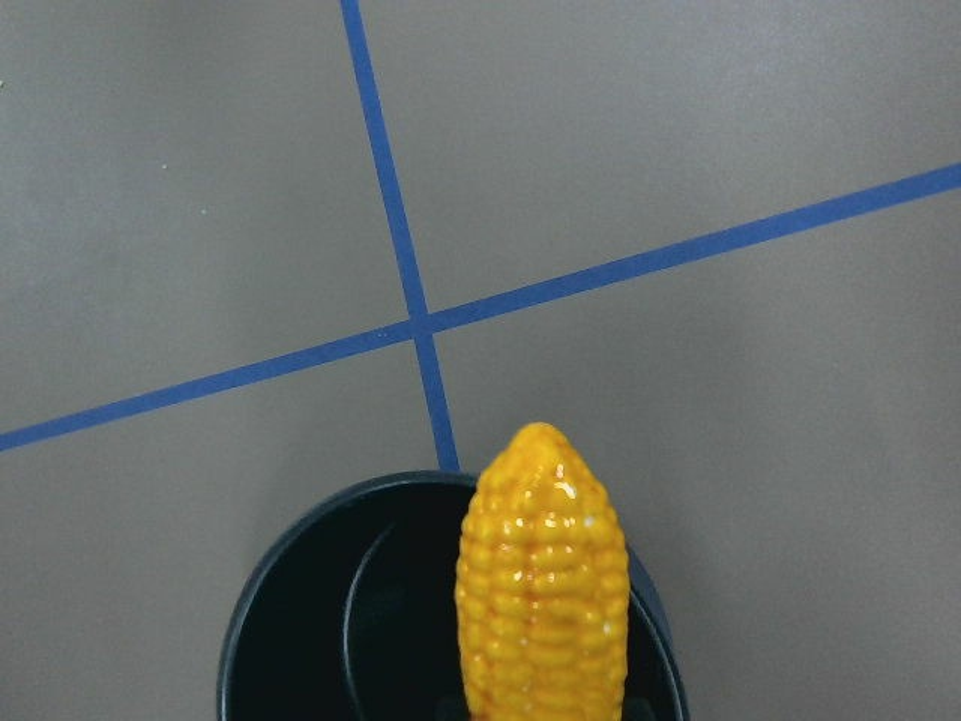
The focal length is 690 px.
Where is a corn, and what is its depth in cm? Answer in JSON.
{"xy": [542, 592], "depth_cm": 13.5}
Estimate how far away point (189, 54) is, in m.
0.404
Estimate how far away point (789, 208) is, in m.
0.307
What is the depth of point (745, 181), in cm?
31.3
